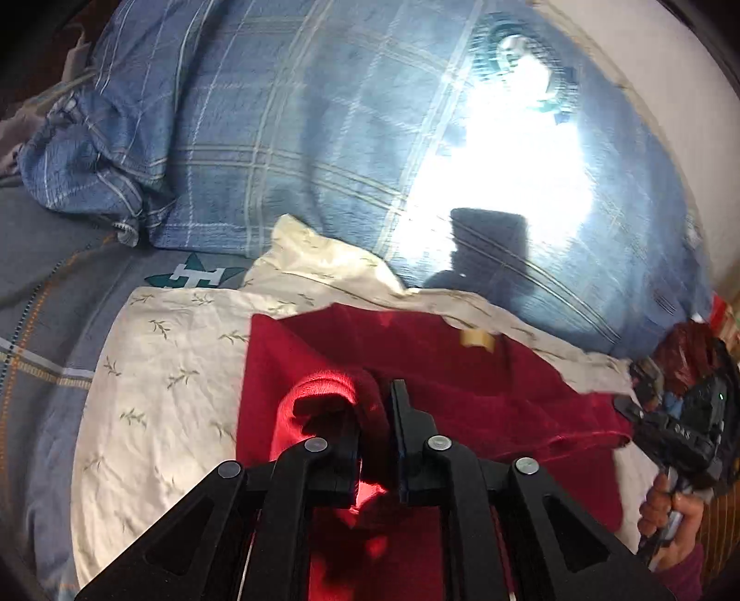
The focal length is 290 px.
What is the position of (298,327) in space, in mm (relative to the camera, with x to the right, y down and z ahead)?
(-54, 8, 208)

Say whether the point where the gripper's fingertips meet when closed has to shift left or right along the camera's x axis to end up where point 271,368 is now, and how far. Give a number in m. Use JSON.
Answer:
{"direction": "left", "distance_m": 0.059}

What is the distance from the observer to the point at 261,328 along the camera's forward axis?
174 mm

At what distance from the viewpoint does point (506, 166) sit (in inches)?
10.29

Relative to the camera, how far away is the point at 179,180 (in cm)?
23.0

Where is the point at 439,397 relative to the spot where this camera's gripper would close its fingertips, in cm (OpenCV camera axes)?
(4.7, 2.1, 5.7)

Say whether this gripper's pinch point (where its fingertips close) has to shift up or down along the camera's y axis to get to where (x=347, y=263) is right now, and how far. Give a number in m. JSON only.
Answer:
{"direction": "up", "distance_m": 0.088}

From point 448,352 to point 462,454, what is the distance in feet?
0.60

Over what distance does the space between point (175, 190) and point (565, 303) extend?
525mm

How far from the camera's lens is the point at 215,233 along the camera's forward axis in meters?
0.27

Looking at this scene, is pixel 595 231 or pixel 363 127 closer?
pixel 363 127

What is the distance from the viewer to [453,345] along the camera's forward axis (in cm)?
26.1

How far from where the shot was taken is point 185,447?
136mm

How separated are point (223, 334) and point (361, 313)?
0.369 feet

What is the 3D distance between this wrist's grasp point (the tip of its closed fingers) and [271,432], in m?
0.06

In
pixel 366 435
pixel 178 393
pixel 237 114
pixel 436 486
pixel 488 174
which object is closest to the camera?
pixel 436 486

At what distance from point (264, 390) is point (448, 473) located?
11.9 cm

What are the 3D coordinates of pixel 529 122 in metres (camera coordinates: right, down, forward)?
(0.180, -0.221, 0.235)

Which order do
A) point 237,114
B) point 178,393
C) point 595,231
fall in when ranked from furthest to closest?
point 595,231 → point 237,114 → point 178,393

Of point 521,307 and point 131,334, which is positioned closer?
point 131,334

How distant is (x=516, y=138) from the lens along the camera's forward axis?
245 mm

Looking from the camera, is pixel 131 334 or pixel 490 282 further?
pixel 490 282

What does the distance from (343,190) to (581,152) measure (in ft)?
1.02

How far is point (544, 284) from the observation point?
33.6cm

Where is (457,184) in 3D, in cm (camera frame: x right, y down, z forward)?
(9.0, -13.7, 26.9)

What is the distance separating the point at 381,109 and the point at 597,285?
0.39m

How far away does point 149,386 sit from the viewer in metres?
0.15
